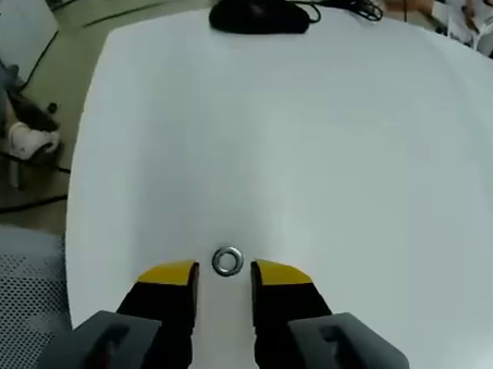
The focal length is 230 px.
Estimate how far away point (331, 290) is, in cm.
12.1
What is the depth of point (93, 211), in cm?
15.8
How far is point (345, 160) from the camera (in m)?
0.157
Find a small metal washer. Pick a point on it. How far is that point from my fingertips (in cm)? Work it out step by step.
Where the fingertips would meet: pixel (233, 255), depth ~ 12.8 cm
Small metal washer: pixel (227, 250), depth ~ 13.9 cm
Forward = object depth - fingertip depth = 13.9 - 12.8 = 1.1 cm
Right of the fingertips ~ -0.2 cm
Down from the fingertips ~ 0.2 cm
Straight-line distance = sqrt(forward**2 + right**2 + down**2) = sqrt(1.1**2 + (-0.2)**2 + 0.2**2) = 1.1 cm
